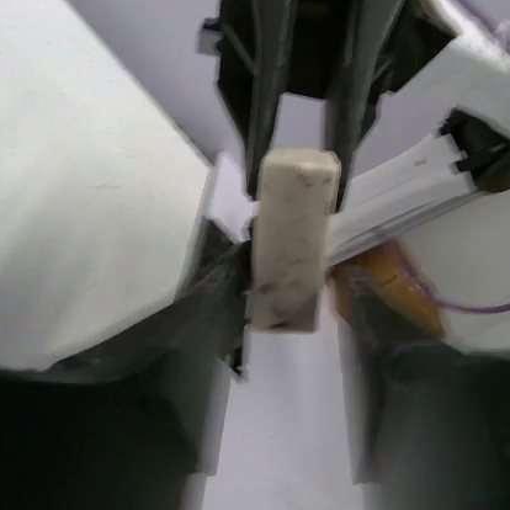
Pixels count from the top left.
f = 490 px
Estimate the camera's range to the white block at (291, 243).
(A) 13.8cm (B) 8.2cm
(A) 13.8cm
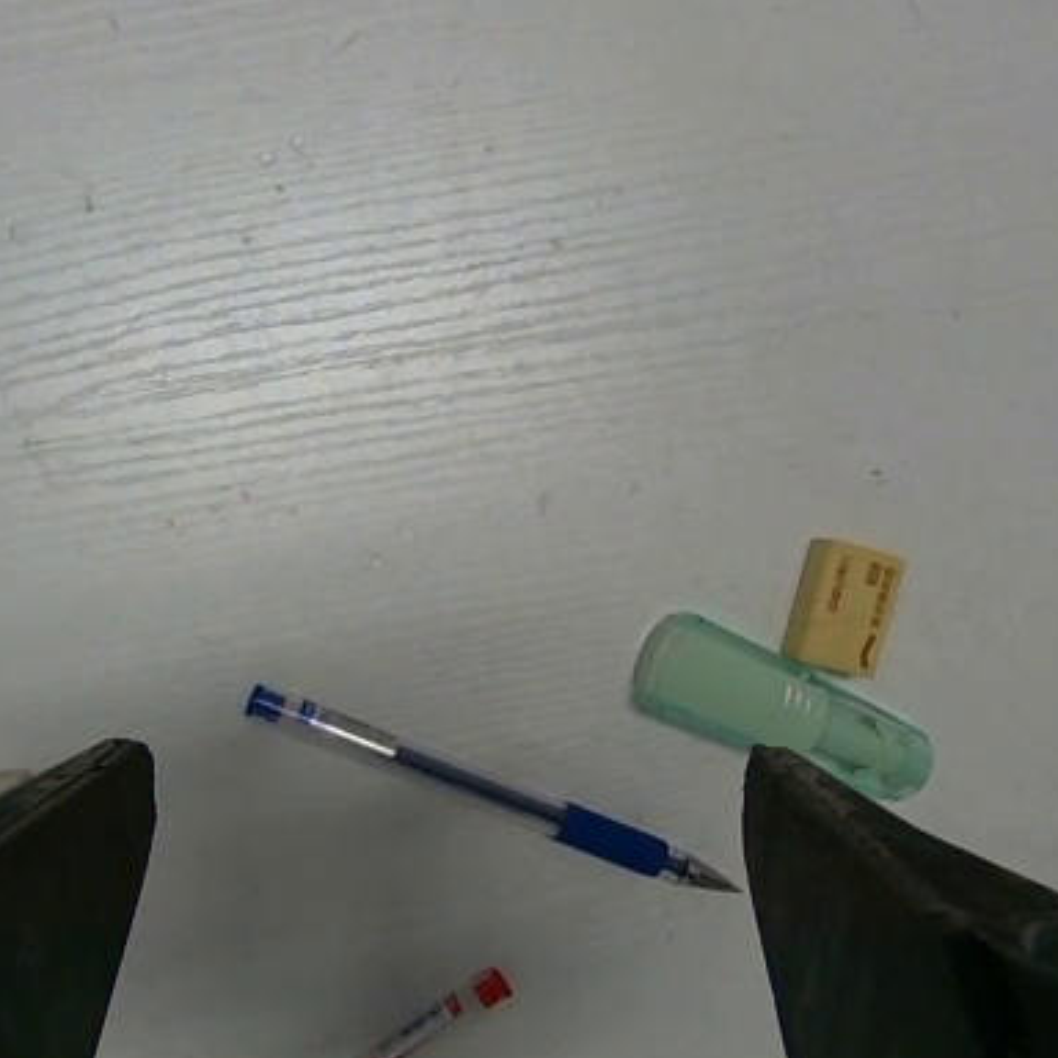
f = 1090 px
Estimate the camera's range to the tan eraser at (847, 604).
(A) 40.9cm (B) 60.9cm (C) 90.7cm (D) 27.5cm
(D) 27.5cm
